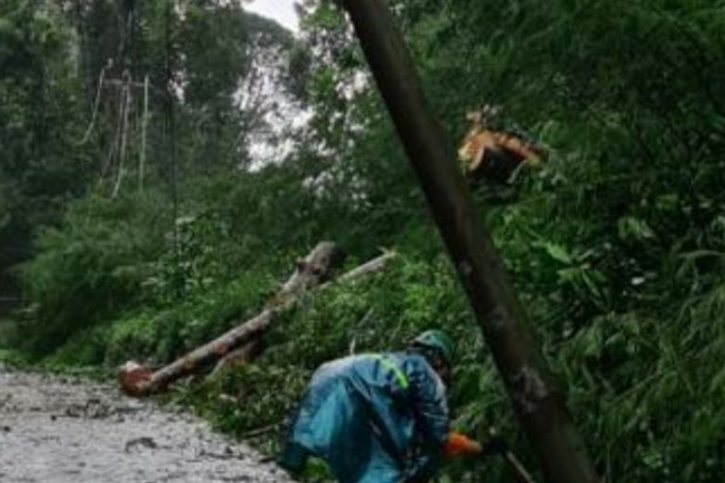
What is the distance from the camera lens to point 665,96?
31.5 feet

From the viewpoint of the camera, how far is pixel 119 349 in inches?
938

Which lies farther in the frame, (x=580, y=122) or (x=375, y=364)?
(x=580, y=122)

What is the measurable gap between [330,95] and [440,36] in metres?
7.78

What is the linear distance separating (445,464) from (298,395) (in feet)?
14.0

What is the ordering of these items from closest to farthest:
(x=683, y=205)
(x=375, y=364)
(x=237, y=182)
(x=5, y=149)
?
(x=375, y=364) < (x=683, y=205) < (x=237, y=182) < (x=5, y=149)

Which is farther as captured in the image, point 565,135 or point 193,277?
point 193,277

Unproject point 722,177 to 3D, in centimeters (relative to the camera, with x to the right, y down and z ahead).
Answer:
(267, -47, 985)

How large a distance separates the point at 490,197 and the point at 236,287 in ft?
27.0

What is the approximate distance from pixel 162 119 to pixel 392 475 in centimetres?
3704

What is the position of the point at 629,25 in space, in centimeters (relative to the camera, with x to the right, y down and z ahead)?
(188, -151, 935)

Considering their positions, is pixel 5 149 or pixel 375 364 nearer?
pixel 375 364

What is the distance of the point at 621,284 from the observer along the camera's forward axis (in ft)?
32.2

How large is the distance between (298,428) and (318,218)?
12.0m

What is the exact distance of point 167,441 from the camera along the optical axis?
1384 cm

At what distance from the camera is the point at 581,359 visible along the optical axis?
9.21m

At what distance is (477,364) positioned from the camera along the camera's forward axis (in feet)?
34.8

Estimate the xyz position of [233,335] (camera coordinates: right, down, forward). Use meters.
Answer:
(-1.80, 1.31, 18.36)

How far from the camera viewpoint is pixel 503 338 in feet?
26.7

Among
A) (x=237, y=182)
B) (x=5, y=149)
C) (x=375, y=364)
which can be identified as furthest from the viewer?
(x=5, y=149)

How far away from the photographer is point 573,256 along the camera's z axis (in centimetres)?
1005

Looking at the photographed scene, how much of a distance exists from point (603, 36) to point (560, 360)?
233 cm

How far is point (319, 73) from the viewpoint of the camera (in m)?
22.2
